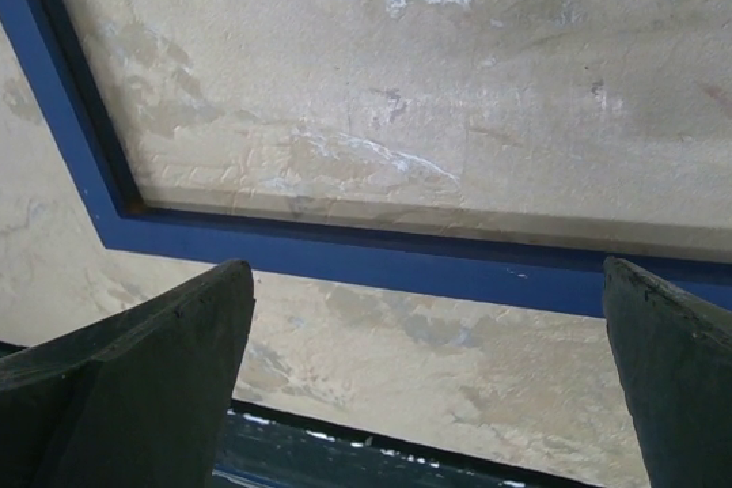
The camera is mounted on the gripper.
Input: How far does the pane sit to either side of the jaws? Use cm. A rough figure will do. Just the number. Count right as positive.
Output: 5
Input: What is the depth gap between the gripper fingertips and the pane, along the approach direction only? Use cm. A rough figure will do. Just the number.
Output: 7
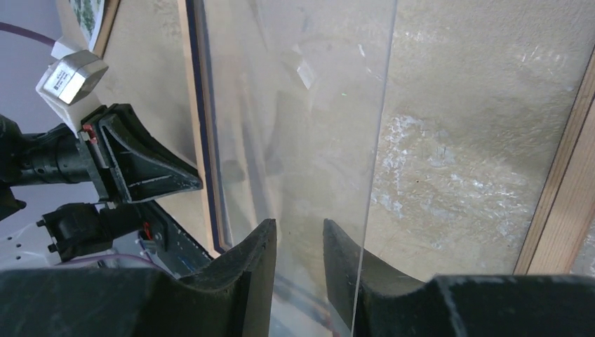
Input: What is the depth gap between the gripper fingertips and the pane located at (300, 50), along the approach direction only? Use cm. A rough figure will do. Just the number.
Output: 15
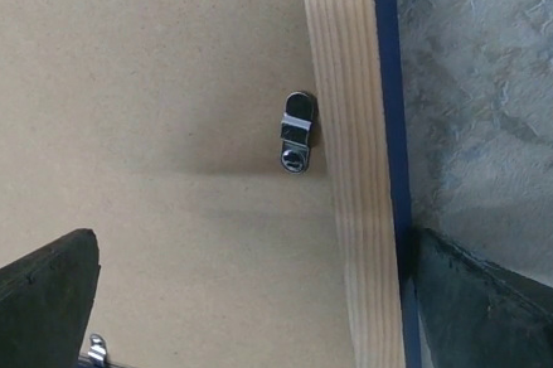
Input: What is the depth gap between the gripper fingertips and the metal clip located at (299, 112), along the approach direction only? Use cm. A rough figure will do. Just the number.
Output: 2
